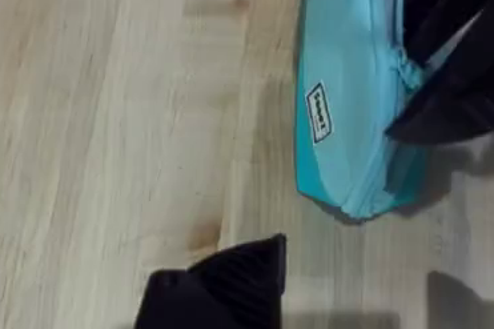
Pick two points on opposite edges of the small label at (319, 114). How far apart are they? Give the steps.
Actual size ≈ 3.4 cm
Opposite edges: (314, 86), (324, 139)
Size in pixels = √((324 − 314)² + (139 − 86)²) = 54 px
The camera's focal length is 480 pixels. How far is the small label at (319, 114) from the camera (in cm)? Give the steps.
Distance from the camera = focal length × actual size ÷ size in pixels = 480 × 3.4 ÷ 54 = 30.2 cm
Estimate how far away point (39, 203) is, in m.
0.309
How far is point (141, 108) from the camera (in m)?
0.329
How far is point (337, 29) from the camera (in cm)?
27.3
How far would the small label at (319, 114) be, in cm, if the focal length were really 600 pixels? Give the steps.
Distance from the camera = focal length × actual size ÷ size in pixels = 600 × 3.4 ÷ 54 = 37.8 cm
